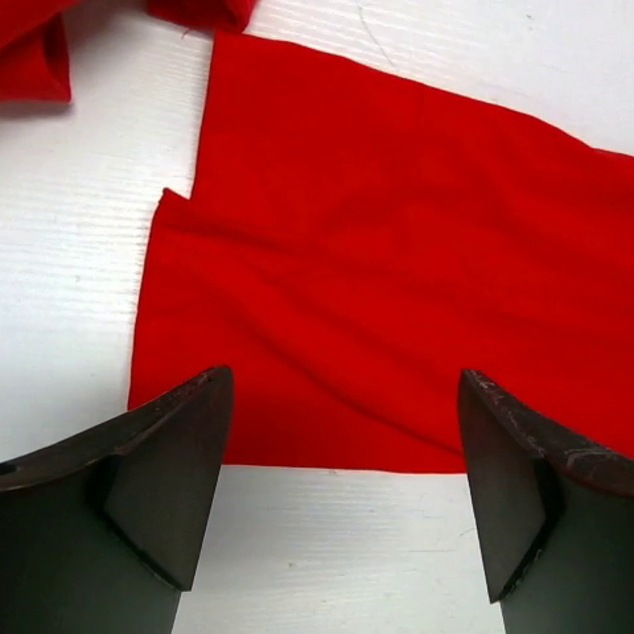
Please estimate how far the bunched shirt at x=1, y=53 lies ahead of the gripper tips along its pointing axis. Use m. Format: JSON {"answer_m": 0.126}
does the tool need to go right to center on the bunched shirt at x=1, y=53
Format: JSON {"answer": false}
